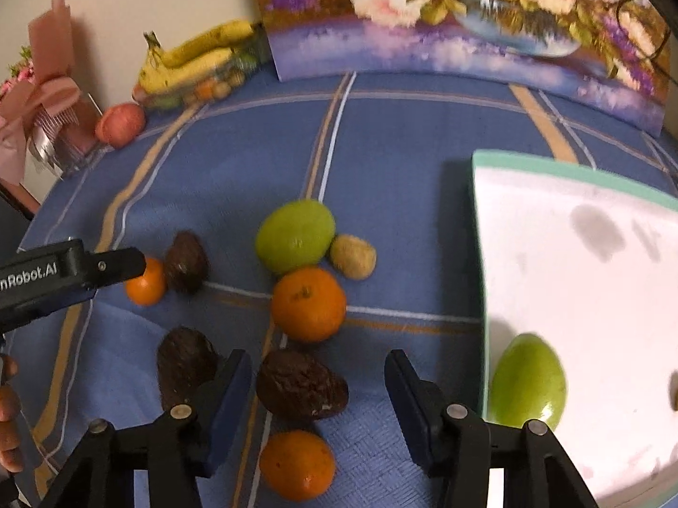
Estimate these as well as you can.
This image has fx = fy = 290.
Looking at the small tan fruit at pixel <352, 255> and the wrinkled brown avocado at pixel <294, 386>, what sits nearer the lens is the wrinkled brown avocado.
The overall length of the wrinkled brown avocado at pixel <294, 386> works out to 1.7 inches.
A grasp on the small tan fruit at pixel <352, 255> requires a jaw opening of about 1.0 inches.
